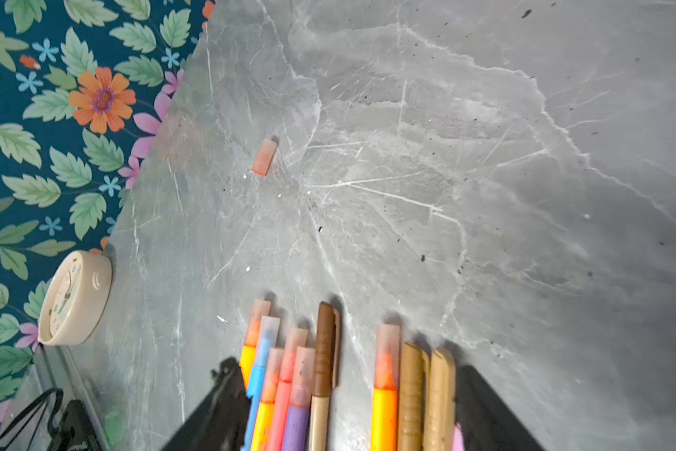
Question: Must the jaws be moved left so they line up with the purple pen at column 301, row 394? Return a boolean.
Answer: True

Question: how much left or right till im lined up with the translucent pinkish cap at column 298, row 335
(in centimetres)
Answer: 3.4 centimetres left.

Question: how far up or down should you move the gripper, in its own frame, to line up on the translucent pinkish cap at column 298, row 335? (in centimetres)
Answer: 11.8 centimetres down.

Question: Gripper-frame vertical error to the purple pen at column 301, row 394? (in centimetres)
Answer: 13.6 centimetres down.

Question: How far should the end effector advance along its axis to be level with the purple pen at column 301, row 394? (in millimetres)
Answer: 89 millimetres.

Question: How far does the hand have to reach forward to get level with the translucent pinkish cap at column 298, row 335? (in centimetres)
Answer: 12.2 centimetres.

